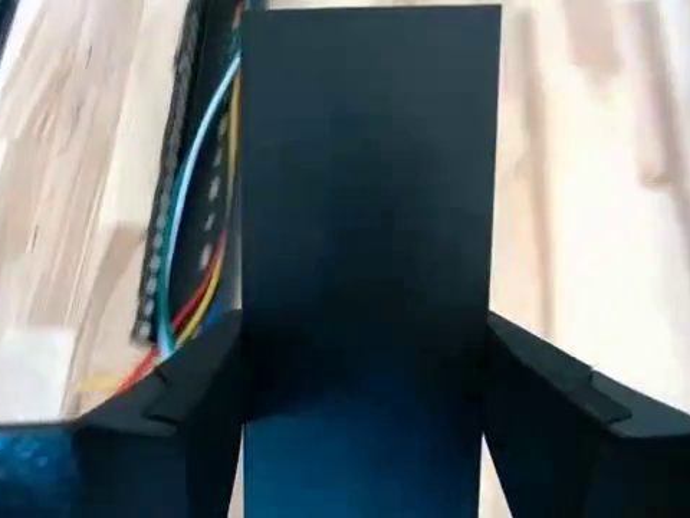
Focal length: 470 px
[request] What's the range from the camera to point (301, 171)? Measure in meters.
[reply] 0.087
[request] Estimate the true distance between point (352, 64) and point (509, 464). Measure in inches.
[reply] 3.1
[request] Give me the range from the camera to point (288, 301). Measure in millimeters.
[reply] 90
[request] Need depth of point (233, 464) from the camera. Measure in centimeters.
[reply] 8.3
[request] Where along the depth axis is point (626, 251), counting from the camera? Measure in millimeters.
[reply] 348
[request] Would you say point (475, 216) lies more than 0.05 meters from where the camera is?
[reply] yes
